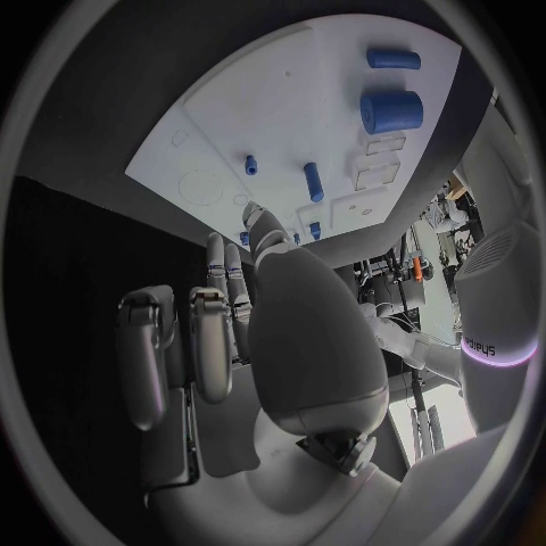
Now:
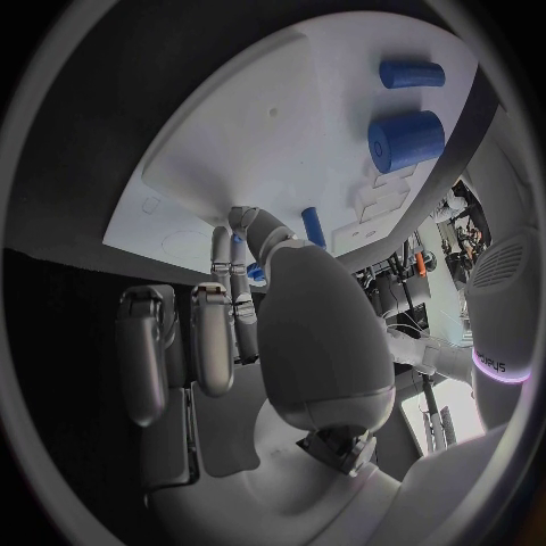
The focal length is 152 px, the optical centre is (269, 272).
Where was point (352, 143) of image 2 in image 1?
[347, 112]
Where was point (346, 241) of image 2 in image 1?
[344, 215]
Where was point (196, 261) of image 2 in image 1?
[206, 209]
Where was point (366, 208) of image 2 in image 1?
[361, 174]
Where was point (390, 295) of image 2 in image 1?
[386, 291]
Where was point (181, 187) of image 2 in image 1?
[213, 119]
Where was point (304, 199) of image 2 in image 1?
[306, 154]
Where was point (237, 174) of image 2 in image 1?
[256, 118]
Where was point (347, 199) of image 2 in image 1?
[344, 166]
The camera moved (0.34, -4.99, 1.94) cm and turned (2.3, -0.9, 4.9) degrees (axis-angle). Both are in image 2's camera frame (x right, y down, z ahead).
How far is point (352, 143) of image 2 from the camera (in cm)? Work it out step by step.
In image 1: (347, 112)
Lens distortion: too large to triangulate
Depth ≈ 9.6 cm
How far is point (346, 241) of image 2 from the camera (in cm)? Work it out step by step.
In image 1: (344, 215)
Lens distortion: too large to triangulate
Depth ≈ 27.6 cm
